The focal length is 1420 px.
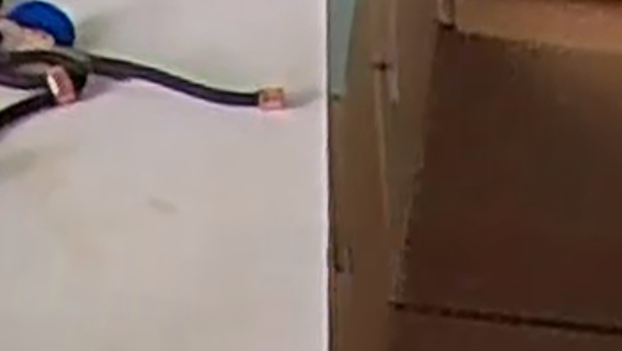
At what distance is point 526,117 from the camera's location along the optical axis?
85.2 cm

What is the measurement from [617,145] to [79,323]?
1.597ft

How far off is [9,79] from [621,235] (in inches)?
18.62

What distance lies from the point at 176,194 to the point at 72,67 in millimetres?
79

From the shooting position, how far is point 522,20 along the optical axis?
817 millimetres

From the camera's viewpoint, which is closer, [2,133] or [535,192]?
[2,133]

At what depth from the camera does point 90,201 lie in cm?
51.7

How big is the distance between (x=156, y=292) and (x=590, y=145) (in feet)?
1.469

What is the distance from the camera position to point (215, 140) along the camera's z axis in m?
0.561

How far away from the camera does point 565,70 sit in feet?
2.712

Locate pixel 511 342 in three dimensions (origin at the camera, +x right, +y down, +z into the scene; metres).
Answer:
(0.133, 0.111, 0.976)

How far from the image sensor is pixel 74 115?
55.8 cm

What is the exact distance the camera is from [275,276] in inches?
19.54

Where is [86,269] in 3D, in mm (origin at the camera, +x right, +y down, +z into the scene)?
(-77, 32, 485)

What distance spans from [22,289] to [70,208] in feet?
0.168

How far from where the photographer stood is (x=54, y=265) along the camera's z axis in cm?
48.4

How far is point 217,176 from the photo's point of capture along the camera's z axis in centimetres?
53.8

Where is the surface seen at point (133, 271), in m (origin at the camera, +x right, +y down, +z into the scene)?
(-0.061, 0.033, 0.489)

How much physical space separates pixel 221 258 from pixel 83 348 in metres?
0.070
